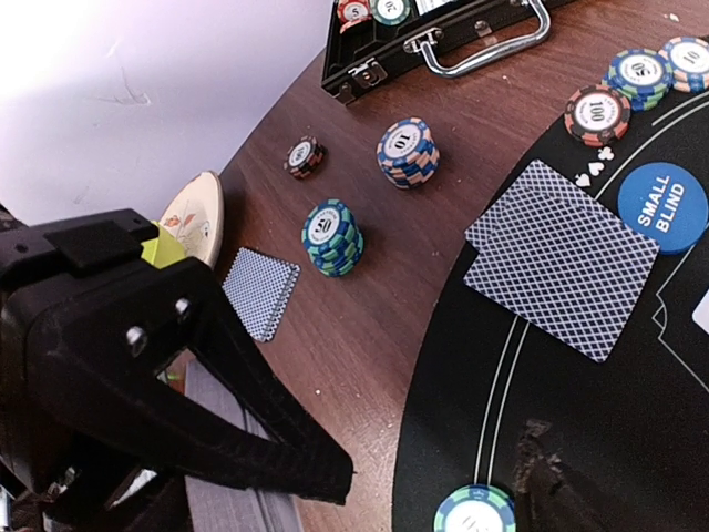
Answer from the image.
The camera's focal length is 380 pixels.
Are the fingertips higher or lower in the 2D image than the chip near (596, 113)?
lower

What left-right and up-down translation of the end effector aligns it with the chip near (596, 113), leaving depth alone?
12.9 centimeters right, 9.5 centimeters up

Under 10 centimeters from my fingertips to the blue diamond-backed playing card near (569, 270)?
no

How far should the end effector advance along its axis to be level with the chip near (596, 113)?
approx. 12.6 centimeters

